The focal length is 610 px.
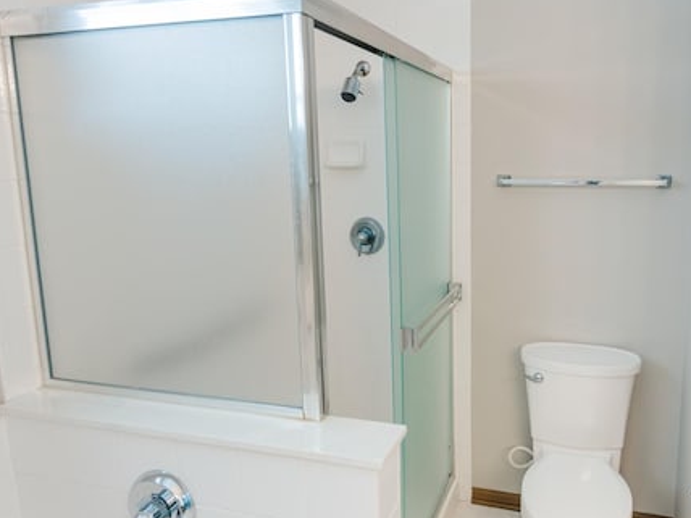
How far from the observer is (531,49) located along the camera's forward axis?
7.21 ft

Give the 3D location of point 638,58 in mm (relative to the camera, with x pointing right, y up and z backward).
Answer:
(1022, 698, -2057)

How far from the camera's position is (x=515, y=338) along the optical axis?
2390mm

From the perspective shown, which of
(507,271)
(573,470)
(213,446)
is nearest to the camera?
(213,446)

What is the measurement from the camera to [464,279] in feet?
7.95

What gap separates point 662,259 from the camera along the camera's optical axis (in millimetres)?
2133

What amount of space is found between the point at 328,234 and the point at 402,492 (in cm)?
83

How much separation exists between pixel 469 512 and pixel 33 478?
1678 mm

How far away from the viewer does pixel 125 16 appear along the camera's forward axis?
54.0 inches

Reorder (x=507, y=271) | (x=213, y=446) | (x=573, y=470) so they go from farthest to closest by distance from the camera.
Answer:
(x=507, y=271), (x=573, y=470), (x=213, y=446)

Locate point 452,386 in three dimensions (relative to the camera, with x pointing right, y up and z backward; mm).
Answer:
(448, -530, -2498)

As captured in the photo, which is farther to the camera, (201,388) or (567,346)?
(567,346)

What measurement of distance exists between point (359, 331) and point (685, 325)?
1.20 metres

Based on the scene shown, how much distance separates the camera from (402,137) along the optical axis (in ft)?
6.01

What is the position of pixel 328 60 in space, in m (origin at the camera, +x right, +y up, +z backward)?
(-0.04, 0.50, -1.52)

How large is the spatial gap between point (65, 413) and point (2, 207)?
1.70 ft

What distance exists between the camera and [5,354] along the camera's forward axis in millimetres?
1541

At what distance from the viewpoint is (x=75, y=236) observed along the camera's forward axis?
1.55m

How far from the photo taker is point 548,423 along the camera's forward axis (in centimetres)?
220

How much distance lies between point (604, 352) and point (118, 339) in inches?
65.8

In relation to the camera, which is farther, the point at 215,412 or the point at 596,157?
the point at 596,157

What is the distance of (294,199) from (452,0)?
1398 mm

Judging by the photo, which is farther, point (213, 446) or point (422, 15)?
point (422, 15)
